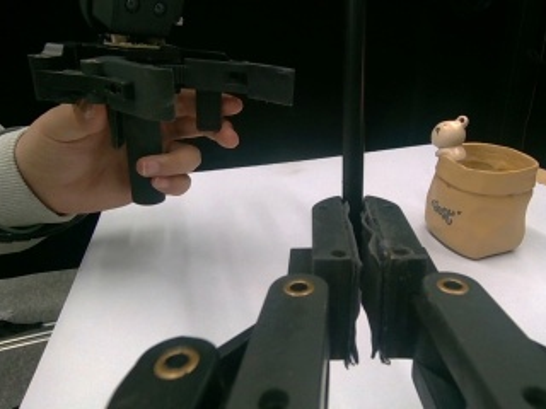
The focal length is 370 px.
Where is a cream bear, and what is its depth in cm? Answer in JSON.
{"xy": [449, 130], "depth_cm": 29.9}
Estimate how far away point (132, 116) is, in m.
0.24
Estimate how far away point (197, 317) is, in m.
0.24
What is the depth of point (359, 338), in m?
0.23
